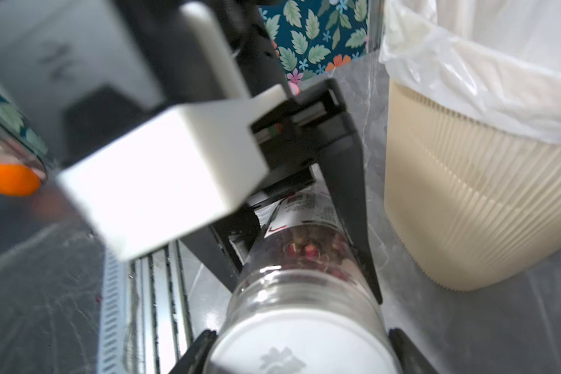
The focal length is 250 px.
**fingers to the white lid at [317, 373] how far
Roughly is fine.**
About 2cm

